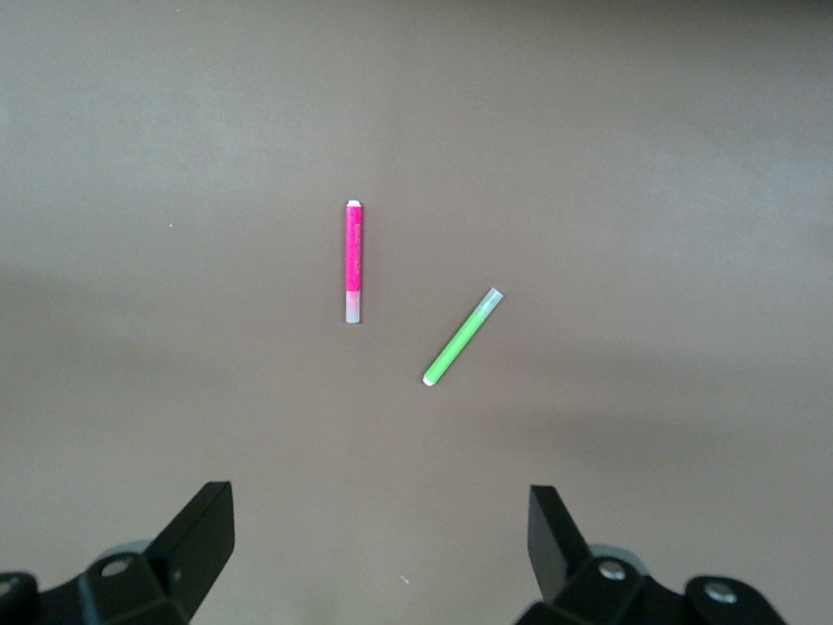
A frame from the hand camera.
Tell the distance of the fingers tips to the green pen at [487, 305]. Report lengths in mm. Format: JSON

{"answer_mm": 408}

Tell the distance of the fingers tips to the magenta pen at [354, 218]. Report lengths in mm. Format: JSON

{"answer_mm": 417}

